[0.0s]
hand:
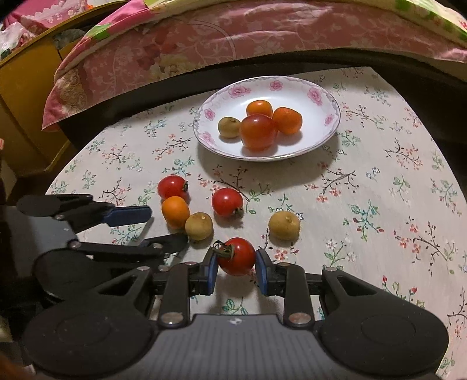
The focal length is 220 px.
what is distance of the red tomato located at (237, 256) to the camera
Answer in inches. 5.1 inches
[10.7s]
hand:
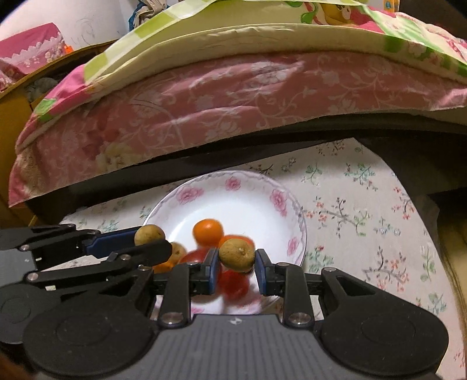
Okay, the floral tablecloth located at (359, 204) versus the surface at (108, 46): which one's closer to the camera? the floral tablecloth located at (359, 204)
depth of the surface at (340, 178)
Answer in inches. 10.5 inches
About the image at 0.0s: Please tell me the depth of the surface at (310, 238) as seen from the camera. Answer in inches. 7.2 inches
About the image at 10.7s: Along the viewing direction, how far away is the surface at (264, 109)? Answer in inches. 9.7 inches
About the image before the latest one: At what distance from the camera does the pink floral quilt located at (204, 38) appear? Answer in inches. 10.8 inches
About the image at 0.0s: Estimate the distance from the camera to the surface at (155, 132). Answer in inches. 12.9 inches
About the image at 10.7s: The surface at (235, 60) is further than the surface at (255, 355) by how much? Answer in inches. 7.5 inches
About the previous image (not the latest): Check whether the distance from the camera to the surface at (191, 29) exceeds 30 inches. no
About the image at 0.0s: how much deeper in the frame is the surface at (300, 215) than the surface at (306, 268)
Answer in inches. 1.1 inches
